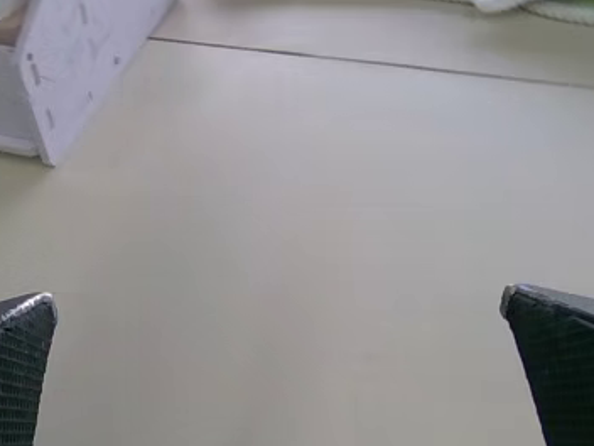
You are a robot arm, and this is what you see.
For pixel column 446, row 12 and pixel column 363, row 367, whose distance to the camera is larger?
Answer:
Pixel column 446, row 12
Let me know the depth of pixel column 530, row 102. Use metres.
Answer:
Around 0.384 meters
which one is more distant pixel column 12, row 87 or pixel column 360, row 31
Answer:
Pixel column 360, row 31
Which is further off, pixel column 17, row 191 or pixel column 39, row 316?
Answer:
Pixel column 17, row 191
